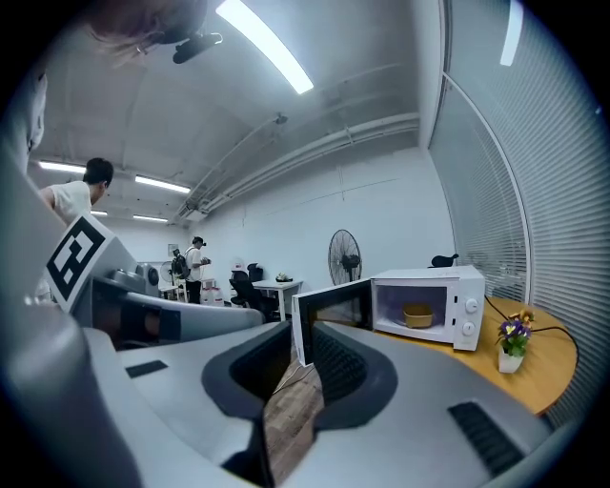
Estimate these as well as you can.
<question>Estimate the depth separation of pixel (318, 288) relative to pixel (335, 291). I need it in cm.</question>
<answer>178 centimetres</answer>
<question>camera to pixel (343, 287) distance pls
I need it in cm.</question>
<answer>50 centimetres</answer>
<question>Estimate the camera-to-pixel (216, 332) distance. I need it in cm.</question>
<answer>8 centimetres</answer>
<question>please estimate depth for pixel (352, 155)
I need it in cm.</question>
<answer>212 centimetres</answer>
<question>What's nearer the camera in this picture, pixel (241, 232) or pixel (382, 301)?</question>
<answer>pixel (382, 301)</answer>
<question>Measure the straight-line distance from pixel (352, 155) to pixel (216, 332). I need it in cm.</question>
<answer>273 centimetres</answer>
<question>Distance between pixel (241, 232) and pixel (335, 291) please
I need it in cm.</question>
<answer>330 centimetres</answer>
